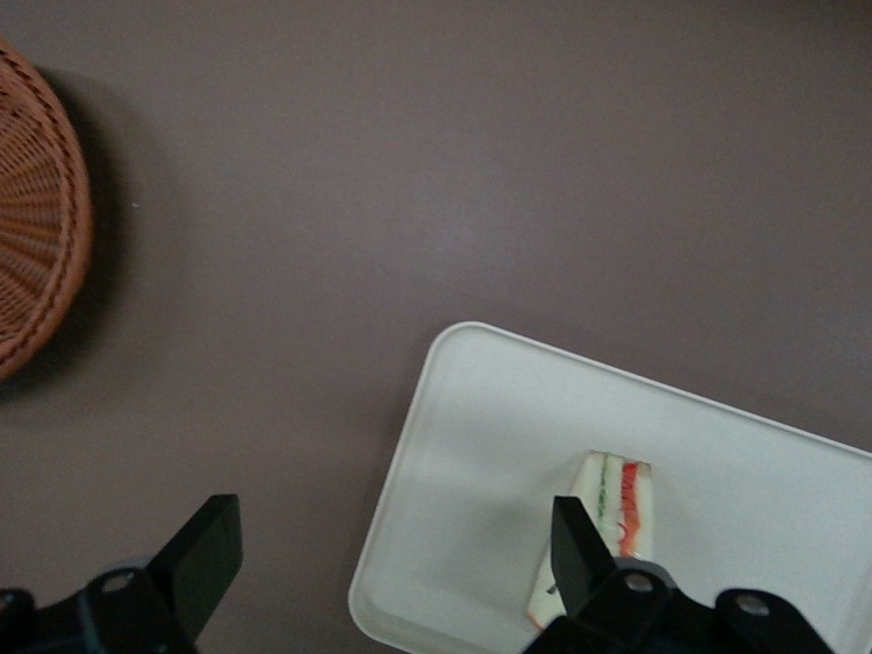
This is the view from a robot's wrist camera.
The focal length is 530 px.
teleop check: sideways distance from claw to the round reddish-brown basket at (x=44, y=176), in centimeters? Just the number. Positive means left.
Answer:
30.1
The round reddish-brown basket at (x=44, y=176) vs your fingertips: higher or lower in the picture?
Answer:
higher
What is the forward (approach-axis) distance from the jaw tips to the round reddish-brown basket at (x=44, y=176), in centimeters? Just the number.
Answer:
28.2
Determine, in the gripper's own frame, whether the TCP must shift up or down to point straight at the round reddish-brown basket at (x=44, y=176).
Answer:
up
